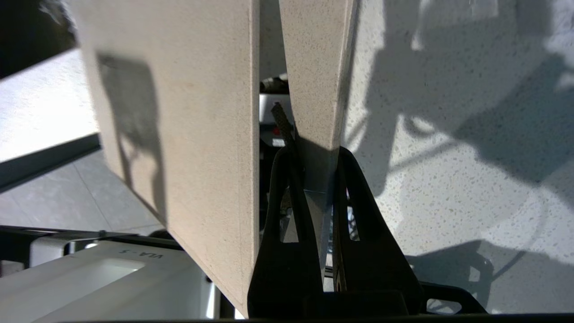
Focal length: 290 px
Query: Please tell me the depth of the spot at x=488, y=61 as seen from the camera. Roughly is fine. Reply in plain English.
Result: About 245 millimeters from the camera.
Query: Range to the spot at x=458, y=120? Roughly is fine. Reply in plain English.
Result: About 268 millimeters from the camera.
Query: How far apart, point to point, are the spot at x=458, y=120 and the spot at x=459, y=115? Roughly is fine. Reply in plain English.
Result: 5 millimeters
